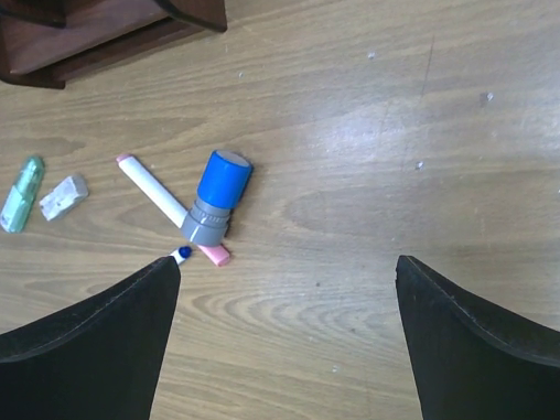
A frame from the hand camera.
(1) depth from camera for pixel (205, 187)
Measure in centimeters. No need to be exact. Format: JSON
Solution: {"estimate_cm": 28}
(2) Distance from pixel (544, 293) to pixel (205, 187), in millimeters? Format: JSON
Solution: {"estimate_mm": 203}
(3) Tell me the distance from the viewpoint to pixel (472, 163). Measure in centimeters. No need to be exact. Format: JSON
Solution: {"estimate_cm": 22}
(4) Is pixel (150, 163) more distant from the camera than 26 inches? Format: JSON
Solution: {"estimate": false}
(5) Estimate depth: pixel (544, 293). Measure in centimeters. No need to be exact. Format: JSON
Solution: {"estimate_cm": 21}
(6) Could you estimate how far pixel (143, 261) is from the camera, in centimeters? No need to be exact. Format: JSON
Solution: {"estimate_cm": 36}
